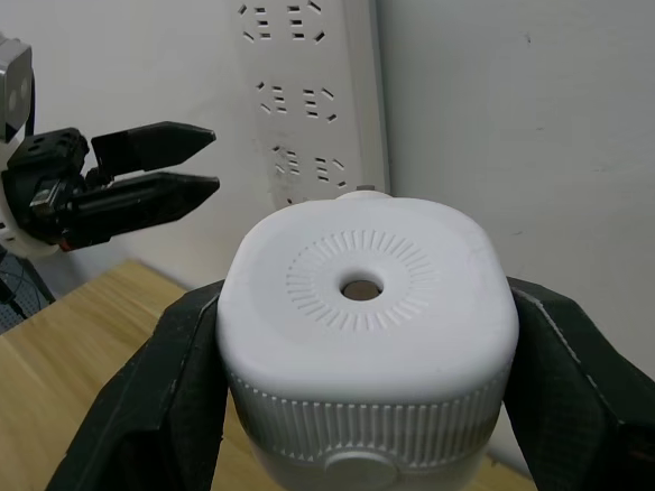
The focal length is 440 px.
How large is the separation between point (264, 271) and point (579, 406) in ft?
0.188

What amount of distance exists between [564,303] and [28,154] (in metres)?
0.253

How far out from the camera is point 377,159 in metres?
0.278

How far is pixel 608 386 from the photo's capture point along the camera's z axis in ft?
0.199

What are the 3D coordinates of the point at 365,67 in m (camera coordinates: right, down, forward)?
(0.021, -0.101, 0.249)

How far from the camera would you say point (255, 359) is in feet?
0.232

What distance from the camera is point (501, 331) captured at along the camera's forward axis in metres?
0.072

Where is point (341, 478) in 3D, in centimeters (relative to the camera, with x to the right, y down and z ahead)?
(0.2, 4.1, 7.6)

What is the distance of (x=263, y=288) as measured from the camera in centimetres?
8.3

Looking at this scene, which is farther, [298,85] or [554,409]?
[298,85]

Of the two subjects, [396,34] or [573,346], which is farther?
[396,34]

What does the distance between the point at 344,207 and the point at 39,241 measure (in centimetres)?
20.4

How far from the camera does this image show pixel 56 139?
0.238 m

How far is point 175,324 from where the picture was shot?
7.6 centimetres

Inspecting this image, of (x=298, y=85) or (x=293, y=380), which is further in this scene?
(x=298, y=85)

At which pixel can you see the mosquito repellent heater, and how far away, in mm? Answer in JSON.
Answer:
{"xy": [366, 335], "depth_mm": 74}

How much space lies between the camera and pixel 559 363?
0.068 m

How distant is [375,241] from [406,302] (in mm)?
19
